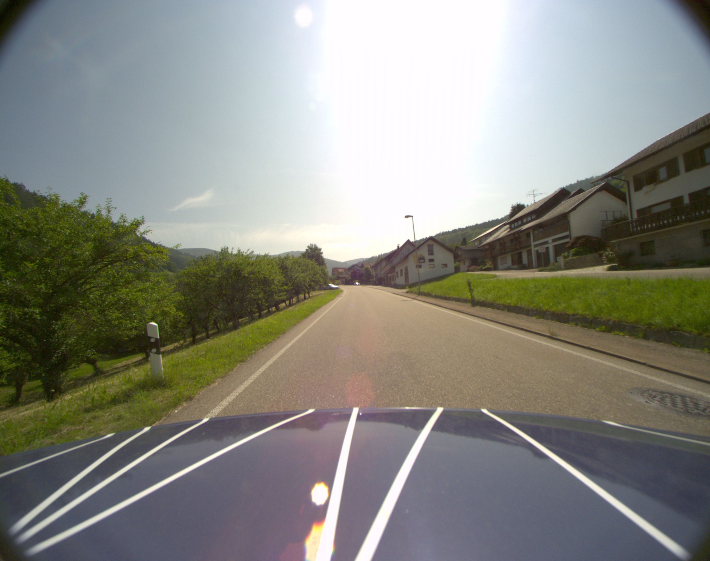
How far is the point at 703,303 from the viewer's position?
5289 mm

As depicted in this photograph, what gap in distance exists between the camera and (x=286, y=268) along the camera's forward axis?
26922 mm

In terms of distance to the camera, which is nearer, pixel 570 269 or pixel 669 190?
pixel 669 190

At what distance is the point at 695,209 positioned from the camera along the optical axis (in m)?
14.6

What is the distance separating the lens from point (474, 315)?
35.4ft

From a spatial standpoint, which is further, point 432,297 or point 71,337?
point 432,297

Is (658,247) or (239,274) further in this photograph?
(658,247)

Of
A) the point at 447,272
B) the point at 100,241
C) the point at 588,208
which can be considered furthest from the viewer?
the point at 447,272

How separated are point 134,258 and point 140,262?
0.14 metres

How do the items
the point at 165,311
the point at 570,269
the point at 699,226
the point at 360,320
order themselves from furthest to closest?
the point at 570,269, the point at 699,226, the point at 360,320, the point at 165,311

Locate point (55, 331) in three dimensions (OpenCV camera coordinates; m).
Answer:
(-7.72, 1.24, 6.41)

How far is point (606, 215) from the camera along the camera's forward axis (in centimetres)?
3036

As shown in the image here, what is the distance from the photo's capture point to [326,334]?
8.23 m

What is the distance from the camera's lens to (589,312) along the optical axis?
716cm

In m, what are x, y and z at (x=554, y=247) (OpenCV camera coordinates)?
(26.18, -4.73, 33.02)

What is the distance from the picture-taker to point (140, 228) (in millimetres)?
6826

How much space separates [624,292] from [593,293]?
0.76 m

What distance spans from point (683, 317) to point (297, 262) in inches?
1144

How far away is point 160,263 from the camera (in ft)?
23.6

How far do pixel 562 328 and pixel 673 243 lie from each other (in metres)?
17.3

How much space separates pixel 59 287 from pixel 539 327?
13.4m

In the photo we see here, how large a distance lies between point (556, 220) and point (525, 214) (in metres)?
8.79

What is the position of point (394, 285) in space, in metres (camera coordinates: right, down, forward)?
(9.06, 0.43, 59.68)
